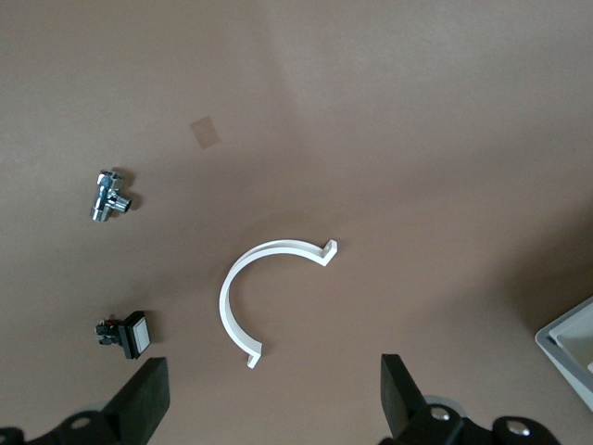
Could you estimate how far the spot at pixel column 554, row 420 is from the camera? No need to be exact.
Approx. 53 cm

Under 51 cm from the camera, the metal fitting at column 111, row 195?
Yes

I'd like the distance from the camera to the white curved clip at column 224, row 293. No need to be exact.
Approx. 43 cm

the depth at the spot at pixel column 373, row 280? No need to be exact.
Approx. 45 cm

Estimate the distance between the camera and the spot at pixel column 12, row 227. No need to be exact.
Approx. 42 cm

